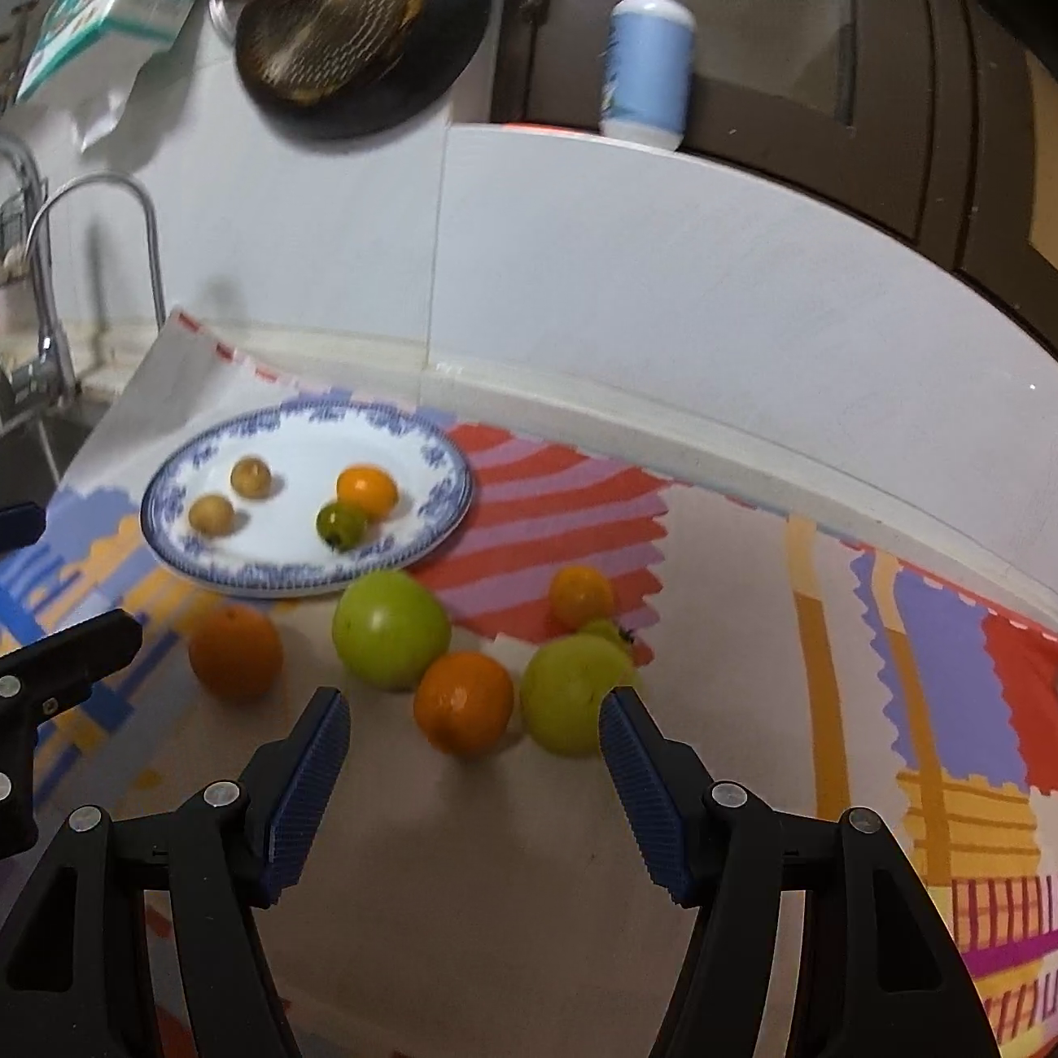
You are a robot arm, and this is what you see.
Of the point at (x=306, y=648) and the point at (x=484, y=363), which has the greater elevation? The point at (x=484, y=363)
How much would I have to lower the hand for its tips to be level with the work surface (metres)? 0.073 metres
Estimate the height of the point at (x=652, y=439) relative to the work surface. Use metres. 0.036 metres
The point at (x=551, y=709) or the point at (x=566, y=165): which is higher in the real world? The point at (x=566, y=165)
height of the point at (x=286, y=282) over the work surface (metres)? 0.105 metres
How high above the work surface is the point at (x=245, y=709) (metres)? 0.000 metres
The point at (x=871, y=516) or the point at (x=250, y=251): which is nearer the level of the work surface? The point at (x=871, y=516)
